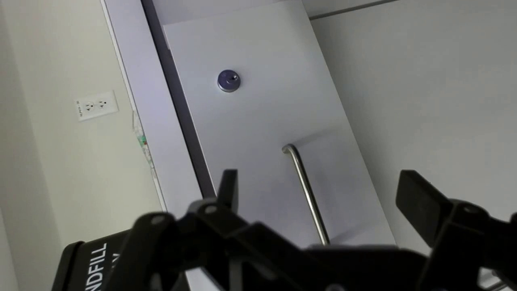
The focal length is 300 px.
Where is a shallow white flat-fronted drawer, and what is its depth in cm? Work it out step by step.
Pixel: (258, 117)
Opposite edges: (202, 150), (338, 96)
Size in pixels = √((338 − 202)² + (150 − 96)²) = 146 px
Actual size ≈ 16.0 cm
Depth = focal length × actual size ÷ size in pixels = 300 × 16.0 ÷ 146 = 32.9 cm
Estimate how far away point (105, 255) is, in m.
0.395
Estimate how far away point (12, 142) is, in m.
0.872
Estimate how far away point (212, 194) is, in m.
0.306
